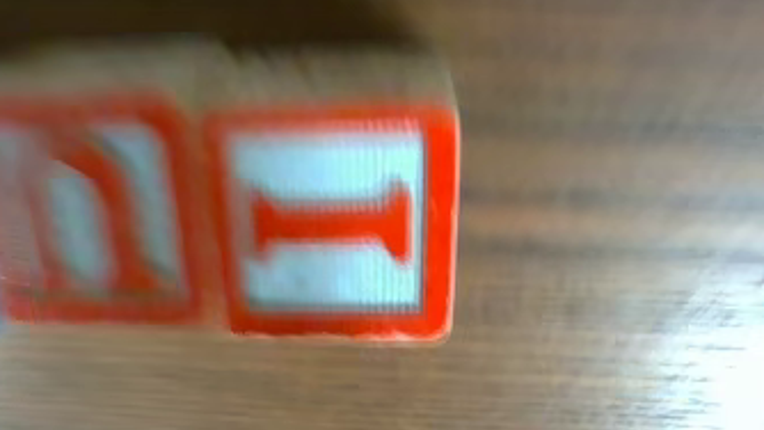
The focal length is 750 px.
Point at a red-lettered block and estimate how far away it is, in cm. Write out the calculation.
Location: (335, 174)
Endpoints: (218, 223), (456, 223)
Apparent size = 456 - 218 = 238 px
Physical size: about 2.9 cm
Distance from the camera = focal length * physical size / apparent size = 750 * 2.9 / 238 = 9.1 cm
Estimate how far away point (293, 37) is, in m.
0.110
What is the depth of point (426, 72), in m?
0.110
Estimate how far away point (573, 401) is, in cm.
13.3
